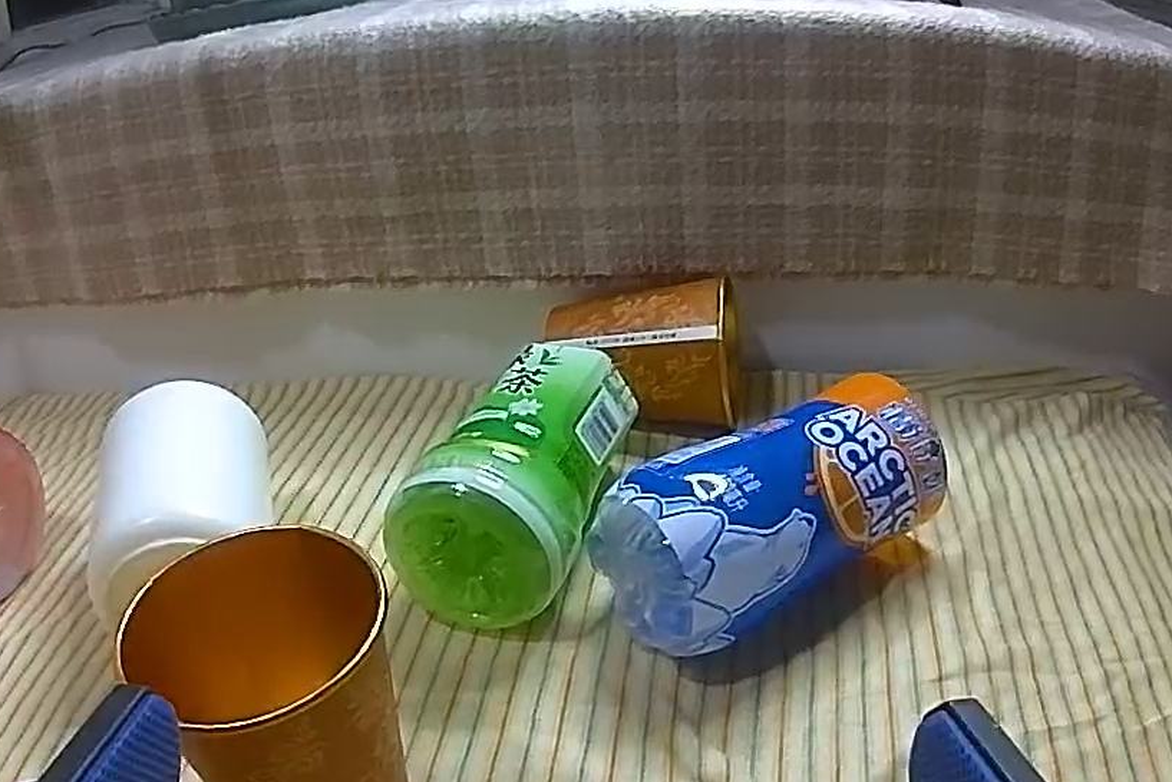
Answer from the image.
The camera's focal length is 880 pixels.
If a tracker's offset is estimated x minus true x (rightward positive), and it put the estimate on the white cup when the truth was the green bottle at (487, 524), is the offset positive or negative?

negative

Starting above the green bottle at (487, 524), does the gripper need to move left in the image to reach the white cup?

yes

